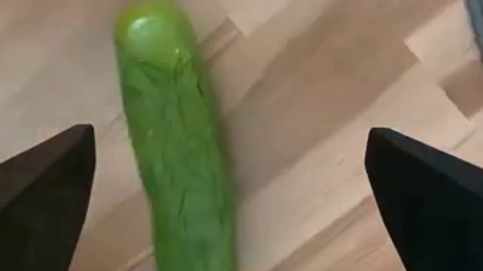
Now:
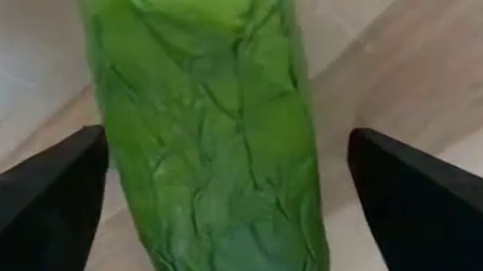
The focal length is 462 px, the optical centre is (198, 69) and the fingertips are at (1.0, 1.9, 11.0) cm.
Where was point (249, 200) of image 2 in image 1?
[185, 145]
